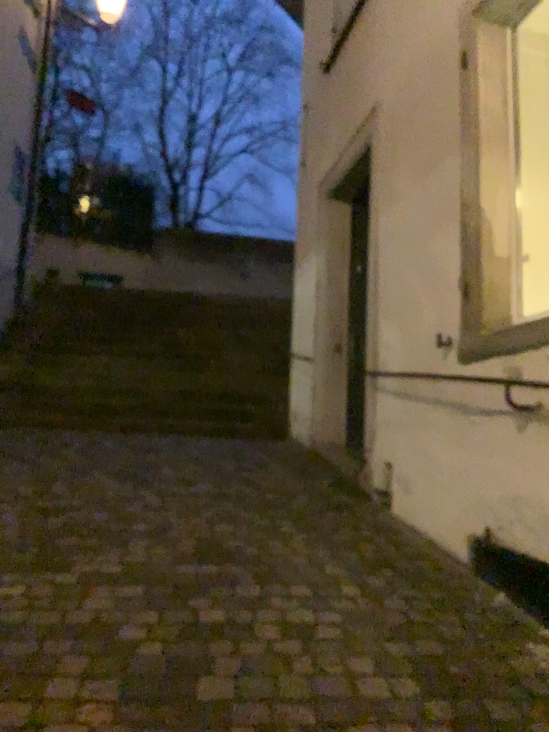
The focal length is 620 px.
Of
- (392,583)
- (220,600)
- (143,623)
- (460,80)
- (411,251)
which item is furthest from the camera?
(411,251)

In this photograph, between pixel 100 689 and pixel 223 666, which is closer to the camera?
pixel 100 689

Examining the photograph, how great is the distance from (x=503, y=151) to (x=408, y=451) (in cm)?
152

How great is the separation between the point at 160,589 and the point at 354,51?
401cm

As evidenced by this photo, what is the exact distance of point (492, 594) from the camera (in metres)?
2.27

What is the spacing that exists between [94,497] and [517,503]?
209cm

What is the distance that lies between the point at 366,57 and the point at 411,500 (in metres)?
3.01

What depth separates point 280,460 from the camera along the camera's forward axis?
4.44m

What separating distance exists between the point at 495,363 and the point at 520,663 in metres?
1.14

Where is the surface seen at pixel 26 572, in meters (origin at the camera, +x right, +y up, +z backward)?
(-0.89, -0.77, -2.23)

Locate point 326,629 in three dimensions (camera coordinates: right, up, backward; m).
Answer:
(0.16, -0.83, -1.90)

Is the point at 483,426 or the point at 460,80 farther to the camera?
the point at 460,80

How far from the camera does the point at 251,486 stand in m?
3.66

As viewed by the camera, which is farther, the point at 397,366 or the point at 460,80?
the point at 397,366

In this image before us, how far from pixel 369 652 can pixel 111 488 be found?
203cm

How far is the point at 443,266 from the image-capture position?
9.73 ft

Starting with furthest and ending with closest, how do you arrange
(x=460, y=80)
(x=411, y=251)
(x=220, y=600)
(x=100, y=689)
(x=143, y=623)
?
(x=411, y=251)
(x=460, y=80)
(x=220, y=600)
(x=143, y=623)
(x=100, y=689)

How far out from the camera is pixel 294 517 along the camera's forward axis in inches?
121

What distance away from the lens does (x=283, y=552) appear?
2.57m

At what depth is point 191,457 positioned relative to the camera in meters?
4.35

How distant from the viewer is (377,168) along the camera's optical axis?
3854 millimetres

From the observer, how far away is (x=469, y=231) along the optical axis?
2.86 meters

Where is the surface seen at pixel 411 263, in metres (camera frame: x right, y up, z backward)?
(0.75, 0.51, -3.33)
